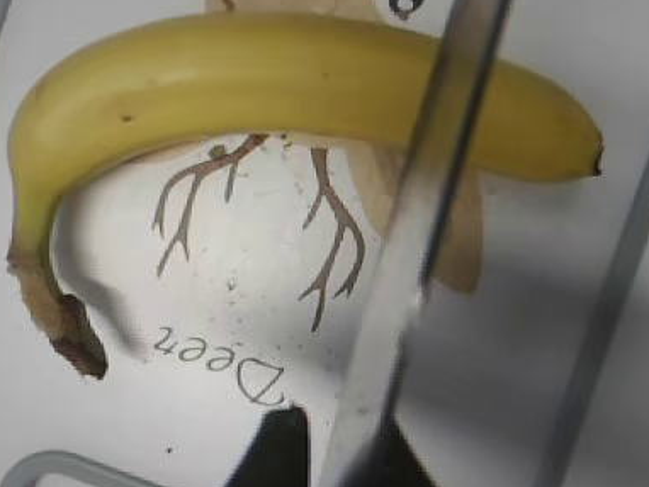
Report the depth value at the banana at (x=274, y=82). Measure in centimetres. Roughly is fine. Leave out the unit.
24
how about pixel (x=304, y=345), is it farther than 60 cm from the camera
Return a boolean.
false
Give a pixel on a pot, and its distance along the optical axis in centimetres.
not visible
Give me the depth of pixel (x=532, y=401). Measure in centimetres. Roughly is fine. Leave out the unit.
27
